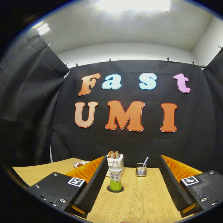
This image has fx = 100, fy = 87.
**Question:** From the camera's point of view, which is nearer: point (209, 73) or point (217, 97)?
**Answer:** Point (217, 97)

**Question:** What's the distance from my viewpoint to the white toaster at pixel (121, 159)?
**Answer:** 60.1 cm

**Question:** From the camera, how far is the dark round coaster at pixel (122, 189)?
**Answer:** 34.3 cm

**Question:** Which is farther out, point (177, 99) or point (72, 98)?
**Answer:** Point (72, 98)

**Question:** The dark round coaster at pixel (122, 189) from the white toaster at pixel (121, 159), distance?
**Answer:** 26.7 cm

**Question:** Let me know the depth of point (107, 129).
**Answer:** 90.0 cm

